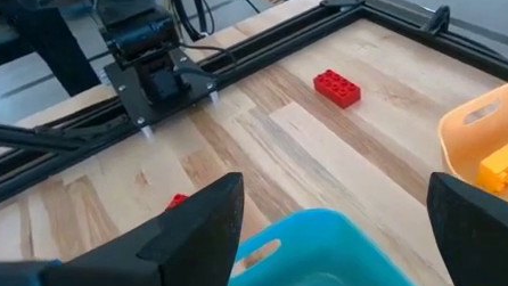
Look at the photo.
Quick check: is the red block at <339, 90> to the left of the end effector? (yes/no)
No.

Estimate from the photo: is the blue bin at <327, 284> within 13 cm of the gripper's fingertips in a straight line? (yes/no)
No.

Seen from the camera, does the red block at <339, 90> have to move closer or farther to get over to the blue bin at <327, 284>?
Closer.

Direction in the image for moving the red block at <339, 90> to the blue bin at <327, 284>? Answer up or down.
Down.

